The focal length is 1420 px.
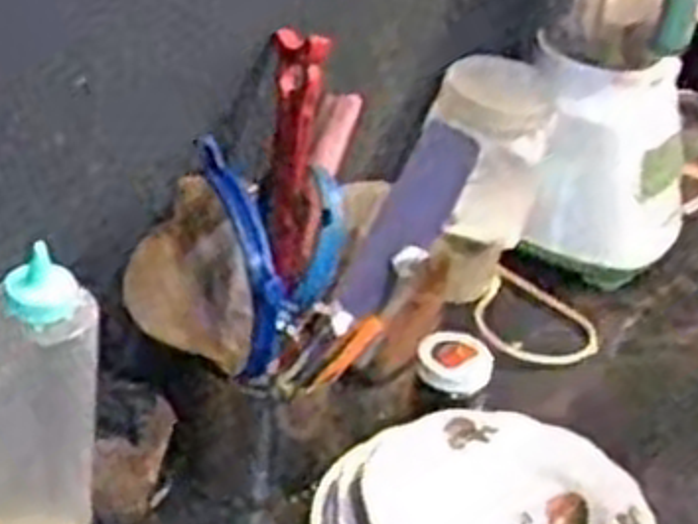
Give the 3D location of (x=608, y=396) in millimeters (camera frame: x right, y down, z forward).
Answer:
(210, 110, 1168)

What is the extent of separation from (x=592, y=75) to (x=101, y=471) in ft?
1.79

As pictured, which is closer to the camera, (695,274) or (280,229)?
(280,229)

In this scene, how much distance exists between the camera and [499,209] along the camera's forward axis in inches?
45.64

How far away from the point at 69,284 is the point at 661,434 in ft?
1.83

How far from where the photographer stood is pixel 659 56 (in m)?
1.18

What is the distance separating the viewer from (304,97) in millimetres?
938

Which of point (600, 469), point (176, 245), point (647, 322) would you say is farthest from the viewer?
point (647, 322)

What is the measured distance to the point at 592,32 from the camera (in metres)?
1.20

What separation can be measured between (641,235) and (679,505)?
0.840 feet

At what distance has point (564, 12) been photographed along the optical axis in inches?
47.31

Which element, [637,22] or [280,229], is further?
[637,22]

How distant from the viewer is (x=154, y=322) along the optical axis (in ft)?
2.92

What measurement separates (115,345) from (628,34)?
51.5 centimetres

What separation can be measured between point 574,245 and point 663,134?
125mm

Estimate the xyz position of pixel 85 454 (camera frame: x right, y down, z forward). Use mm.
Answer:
(-168, 123, 892)

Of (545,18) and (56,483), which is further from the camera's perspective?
(545,18)

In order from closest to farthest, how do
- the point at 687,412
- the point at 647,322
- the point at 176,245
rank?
the point at 176,245 < the point at 687,412 < the point at 647,322

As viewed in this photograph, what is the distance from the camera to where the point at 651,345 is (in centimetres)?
126.3

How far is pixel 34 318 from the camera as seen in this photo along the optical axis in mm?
806

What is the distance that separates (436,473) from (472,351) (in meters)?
0.12

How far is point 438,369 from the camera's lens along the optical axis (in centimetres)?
104.2

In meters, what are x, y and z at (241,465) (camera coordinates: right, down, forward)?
(-0.075, 0.143, 0.989)
